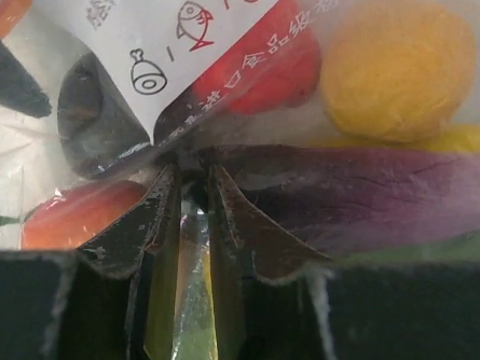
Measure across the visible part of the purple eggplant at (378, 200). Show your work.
True size ≈ 3.8 cm
Endpoints: (378, 249), (380, 149)
Size in pixels = √((380 − 378)² + (249 − 149)²) = 100 px
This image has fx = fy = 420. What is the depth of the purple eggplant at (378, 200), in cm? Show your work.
Depth = focal length × true size / size in pixels = 420 × 3.8 / 100 = 16.0 cm
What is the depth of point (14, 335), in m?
0.031
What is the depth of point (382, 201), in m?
0.161
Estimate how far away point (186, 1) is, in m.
0.118
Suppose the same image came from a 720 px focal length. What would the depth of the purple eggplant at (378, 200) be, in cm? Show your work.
Depth = focal length × true size / size in pixels = 720 × 3.8 / 100 = 27.4 cm
